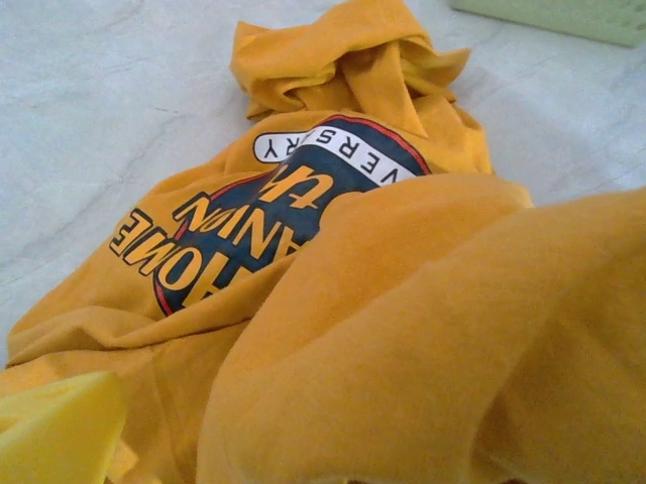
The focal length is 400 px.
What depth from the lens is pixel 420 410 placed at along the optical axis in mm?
63

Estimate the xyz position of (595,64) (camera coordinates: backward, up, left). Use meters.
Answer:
(-0.371, 0.170, -0.263)

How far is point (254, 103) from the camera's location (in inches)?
11.25

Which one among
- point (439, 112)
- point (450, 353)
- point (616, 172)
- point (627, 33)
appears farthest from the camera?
point (627, 33)

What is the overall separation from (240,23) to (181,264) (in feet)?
0.611

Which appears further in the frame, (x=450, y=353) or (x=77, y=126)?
(x=77, y=126)

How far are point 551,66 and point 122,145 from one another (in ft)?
1.241

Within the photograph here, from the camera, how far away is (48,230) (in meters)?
0.250

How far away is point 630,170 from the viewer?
0.315 metres

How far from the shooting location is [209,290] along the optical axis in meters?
0.187

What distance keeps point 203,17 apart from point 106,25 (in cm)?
8.2

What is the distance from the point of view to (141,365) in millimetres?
150

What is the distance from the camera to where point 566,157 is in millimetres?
315

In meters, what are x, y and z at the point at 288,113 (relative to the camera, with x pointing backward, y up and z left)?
(-0.240, 0.079, 0.018)

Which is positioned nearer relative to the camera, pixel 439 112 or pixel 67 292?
pixel 67 292

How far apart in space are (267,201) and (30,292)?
0.512 feet

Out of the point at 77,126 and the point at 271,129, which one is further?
the point at 77,126

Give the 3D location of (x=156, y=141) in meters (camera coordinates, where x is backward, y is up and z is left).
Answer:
(-0.287, 0.074, 0.117)

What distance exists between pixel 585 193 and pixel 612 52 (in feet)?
0.605

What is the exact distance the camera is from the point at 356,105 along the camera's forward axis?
256mm

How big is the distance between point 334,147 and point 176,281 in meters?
0.107

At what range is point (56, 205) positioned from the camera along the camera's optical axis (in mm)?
258

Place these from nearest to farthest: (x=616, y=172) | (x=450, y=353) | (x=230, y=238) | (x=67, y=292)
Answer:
(x=450, y=353) → (x=230, y=238) → (x=67, y=292) → (x=616, y=172)
